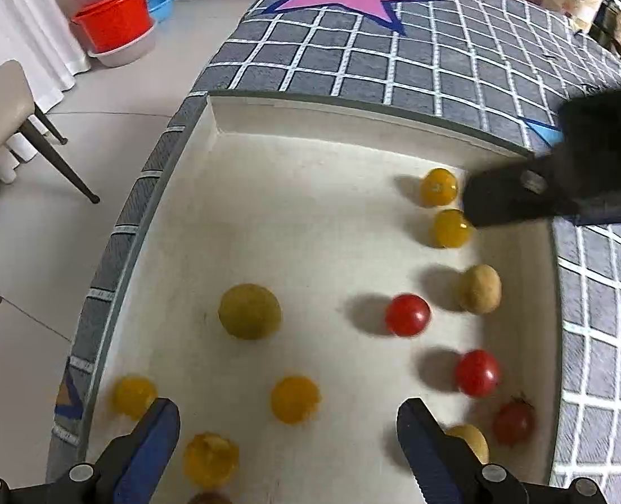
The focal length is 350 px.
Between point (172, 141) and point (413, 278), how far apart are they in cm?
18.2

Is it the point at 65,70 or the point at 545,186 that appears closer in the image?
the point at 545,186

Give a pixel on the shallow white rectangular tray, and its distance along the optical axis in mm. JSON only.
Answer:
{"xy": [228, 118], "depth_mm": 211}

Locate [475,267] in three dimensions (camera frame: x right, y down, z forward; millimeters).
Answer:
(82, 5, 159)

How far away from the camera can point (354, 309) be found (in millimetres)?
167

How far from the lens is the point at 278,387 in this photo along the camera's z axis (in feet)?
0.449

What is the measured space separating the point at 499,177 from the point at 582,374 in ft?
0.506

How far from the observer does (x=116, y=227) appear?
195 mm

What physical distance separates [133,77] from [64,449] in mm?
1422

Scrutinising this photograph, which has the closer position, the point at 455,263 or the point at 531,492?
the point at 531,492

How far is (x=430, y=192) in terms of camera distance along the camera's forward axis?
188mm

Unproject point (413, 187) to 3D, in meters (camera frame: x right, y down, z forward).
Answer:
(0.062, -0.040, 0.202)

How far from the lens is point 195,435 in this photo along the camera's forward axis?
0.139m

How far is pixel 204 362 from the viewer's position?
0.507 feet

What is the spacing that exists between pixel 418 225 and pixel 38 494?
0.203 metres

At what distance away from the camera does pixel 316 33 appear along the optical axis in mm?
290

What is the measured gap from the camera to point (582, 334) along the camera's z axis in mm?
165

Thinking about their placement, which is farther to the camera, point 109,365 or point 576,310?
point 576,310
